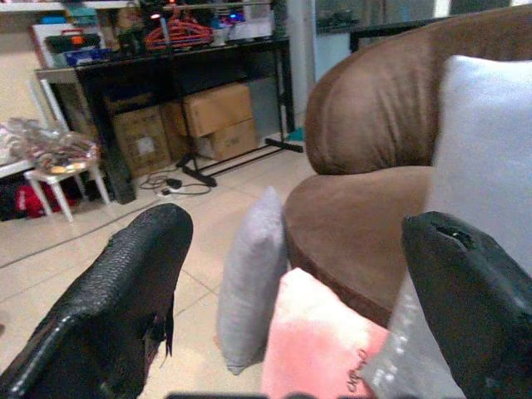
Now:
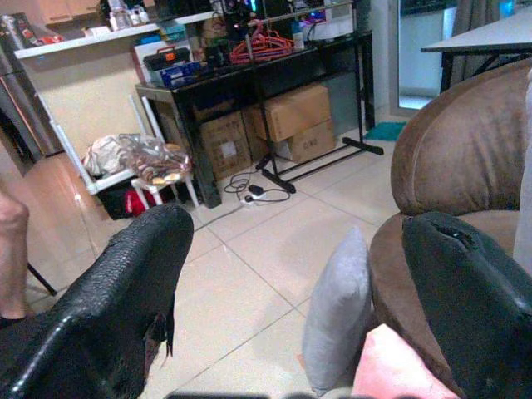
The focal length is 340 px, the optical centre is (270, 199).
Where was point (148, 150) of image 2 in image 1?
[45, 132]
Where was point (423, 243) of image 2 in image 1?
on the gripper
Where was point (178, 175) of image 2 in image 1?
[83, 165]
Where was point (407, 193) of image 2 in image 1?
[320, 147]
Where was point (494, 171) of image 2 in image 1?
[397, 126]
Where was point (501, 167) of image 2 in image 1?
[404, 122]
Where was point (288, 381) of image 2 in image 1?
[202, 364]
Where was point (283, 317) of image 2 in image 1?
[198, 301]
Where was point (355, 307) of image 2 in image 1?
[269, 258]
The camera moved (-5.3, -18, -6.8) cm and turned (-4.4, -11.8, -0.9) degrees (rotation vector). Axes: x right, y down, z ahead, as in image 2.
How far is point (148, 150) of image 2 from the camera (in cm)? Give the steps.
Match in image 1: (45, 132)
Lens distortion: small
With the camera's turn undone = (45, 132) rotated by (4.4, 11.8, 0.9) degrees = (133, 110)
Disparity in y = 110 - 150 = -40 px
Pixels from centre = 110 - 199 = -89 px
Depth = (focal length * move down - pixels from centre * move ahead) / disparity = (340 * (-18) - (-89) * (-6.8)) / (-40) = (-6120 - 605.2) / (-40) = -6725.2 / (-40) = 168.1 cm
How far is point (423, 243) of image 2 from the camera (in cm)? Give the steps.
Match in image 1: it moves with the camera, so can't triangulate
Depth: about 9.0 cm
